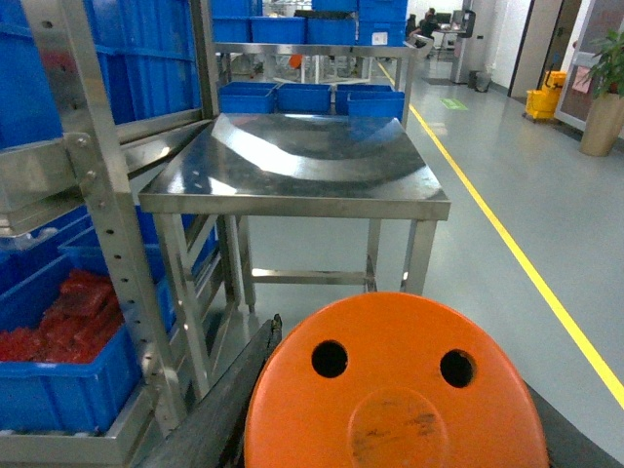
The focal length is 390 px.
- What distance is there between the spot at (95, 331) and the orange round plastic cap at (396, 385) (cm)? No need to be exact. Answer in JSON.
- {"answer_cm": 104}
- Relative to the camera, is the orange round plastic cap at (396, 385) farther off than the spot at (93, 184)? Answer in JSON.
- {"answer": false}
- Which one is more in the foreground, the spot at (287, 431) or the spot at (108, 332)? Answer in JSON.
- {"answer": "spot at (287, 431)"}
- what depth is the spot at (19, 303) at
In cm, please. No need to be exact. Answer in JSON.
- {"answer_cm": 94}
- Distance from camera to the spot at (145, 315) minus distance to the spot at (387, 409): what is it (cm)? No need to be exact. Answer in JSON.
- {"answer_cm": 67}
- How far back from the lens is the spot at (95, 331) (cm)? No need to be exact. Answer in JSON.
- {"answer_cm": 93}
